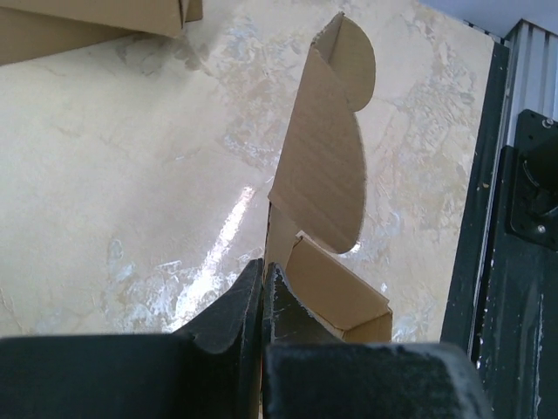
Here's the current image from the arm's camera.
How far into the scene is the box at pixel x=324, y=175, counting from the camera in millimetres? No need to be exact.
114
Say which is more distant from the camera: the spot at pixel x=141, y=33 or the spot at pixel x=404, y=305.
spot at pixel x=141, y=33
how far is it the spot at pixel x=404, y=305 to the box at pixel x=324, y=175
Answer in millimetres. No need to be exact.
282
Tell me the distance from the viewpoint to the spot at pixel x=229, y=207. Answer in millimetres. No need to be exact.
354
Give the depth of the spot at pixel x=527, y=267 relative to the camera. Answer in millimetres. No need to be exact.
386
